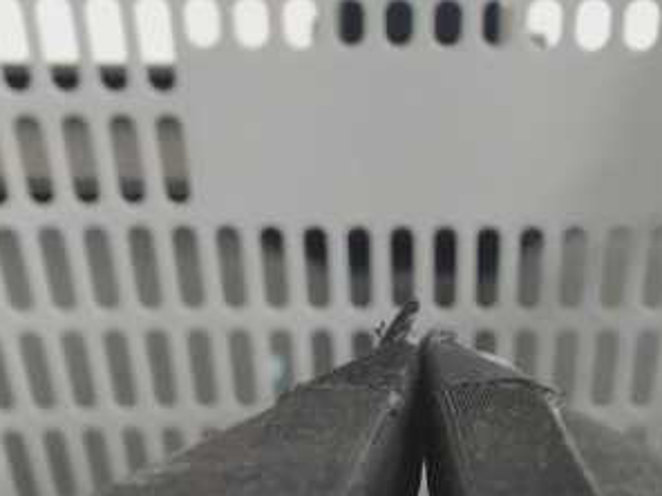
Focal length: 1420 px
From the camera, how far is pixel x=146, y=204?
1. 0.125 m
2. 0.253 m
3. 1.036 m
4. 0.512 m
4

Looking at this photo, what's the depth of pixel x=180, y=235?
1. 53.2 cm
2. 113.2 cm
1

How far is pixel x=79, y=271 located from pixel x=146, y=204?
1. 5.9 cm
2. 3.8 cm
2

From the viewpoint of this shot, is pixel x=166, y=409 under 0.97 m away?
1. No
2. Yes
2

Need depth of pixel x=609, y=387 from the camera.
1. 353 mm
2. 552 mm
2

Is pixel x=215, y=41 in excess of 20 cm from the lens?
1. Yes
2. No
1

